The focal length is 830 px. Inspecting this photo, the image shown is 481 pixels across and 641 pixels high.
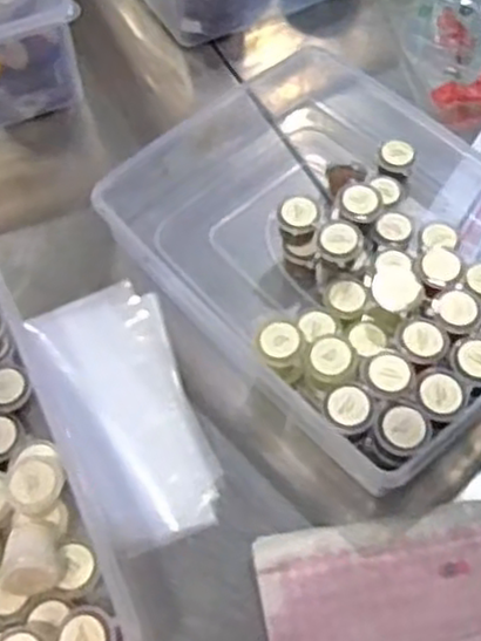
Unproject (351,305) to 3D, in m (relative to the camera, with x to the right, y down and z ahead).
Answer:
(0.091, -0.013, 0.684)

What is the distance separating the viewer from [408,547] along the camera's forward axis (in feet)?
2.001

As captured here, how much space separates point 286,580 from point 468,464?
0.531 feet

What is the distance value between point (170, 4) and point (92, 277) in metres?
0.298

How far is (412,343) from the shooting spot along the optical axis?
24.63 inches

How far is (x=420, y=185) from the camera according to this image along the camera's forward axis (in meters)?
0.777

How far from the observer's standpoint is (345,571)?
604 millimetres

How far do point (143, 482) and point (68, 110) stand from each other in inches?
16.23

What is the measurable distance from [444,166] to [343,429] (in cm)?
31.4

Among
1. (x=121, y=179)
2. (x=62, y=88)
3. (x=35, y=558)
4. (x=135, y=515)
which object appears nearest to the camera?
(x=35, y=558)

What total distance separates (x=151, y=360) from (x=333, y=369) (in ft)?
0.515

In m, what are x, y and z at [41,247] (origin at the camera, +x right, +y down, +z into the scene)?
(-0.182, -0.067, 0.761)

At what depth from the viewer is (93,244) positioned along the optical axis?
78.3 centimetres

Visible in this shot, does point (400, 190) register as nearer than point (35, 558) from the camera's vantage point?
No

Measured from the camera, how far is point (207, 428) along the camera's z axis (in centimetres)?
66.2

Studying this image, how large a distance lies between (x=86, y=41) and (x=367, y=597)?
2.518 ft

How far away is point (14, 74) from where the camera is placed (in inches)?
30.83

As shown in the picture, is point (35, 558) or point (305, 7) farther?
point (305, 7)

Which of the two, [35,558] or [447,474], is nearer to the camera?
[35,558]

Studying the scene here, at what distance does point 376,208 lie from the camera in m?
0.694

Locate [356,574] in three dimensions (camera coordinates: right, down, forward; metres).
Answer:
(0.081, 0.176, 0.603)

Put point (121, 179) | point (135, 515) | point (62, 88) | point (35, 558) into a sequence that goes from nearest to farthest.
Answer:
1. point (35, 558)
2. point (135, 515)
3. point (121, 179)
4. point (62, 88)

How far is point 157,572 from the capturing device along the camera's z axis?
0.611 meters
